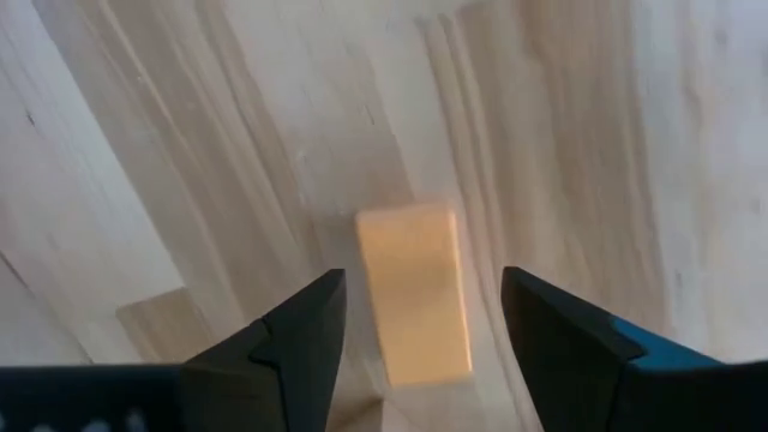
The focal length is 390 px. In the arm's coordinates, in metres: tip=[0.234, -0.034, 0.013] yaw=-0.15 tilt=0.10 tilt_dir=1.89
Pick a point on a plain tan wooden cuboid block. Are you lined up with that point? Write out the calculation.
Plain tan wooden cuboid block: pixel (413, 294)
Where the gripper would land: (426, 264)
Gap right in the picture ≈ -0.004 m
Gap up in the picture ≈ -0.011 m
Picture right, in the arm's axes = (cos(yaw), sin(yaw)) = (cos(-0.15), sin(-0.15)) = (0.989, -0.149)
Picture up, in the arm's axes = (-sin(yaw), cos(yaw)) = (0.149, 0.989)
Move = gap right × picture right + gap up × picture up = -0.004 × (0.989, -0.149) + (-0.011) × (0.149, 0.989) = (-0.006, -0.010) m
Target = tip + move = (0.234, -0.034) + (-0.006, -0.010) = (0.228, -0.044) m
Length of the move = √((-0.006)² + (-0.010)²) = 0.012 m
Lined up (within 0.02 m)? 0.012 < 0.02, so yes
